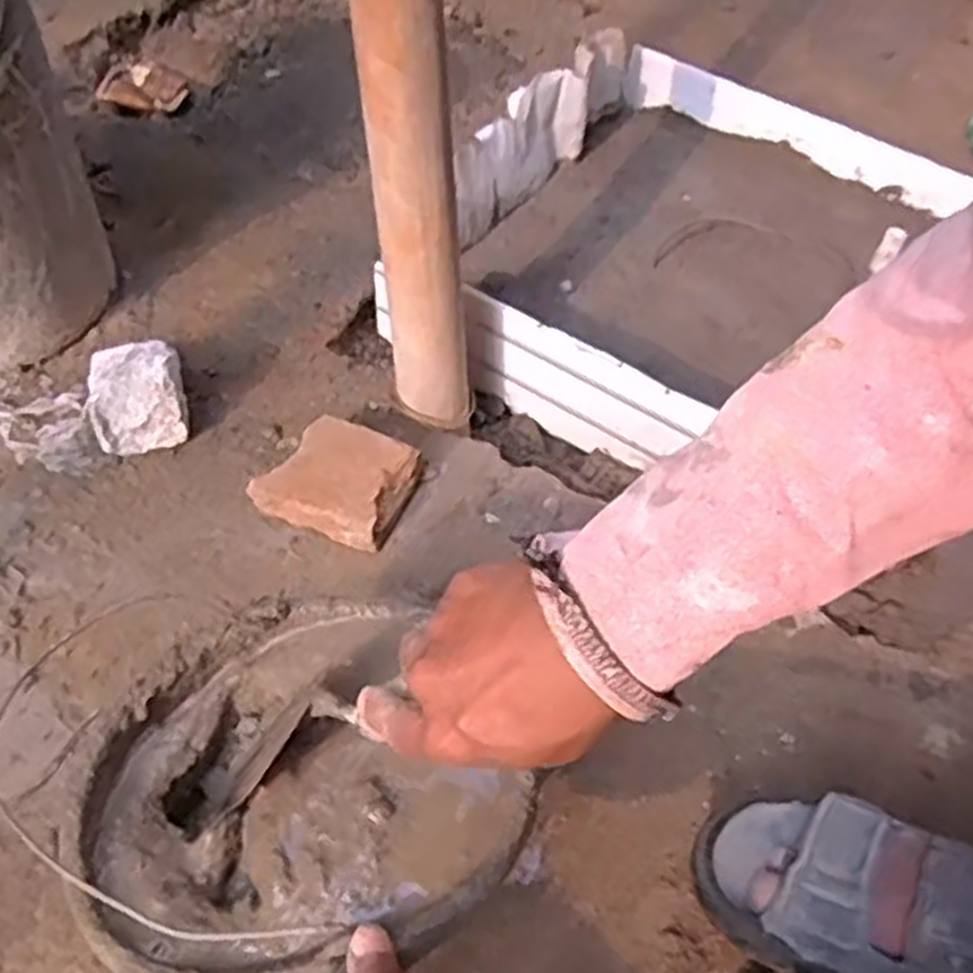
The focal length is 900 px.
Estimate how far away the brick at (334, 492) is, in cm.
78.8
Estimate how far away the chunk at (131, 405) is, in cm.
82.0
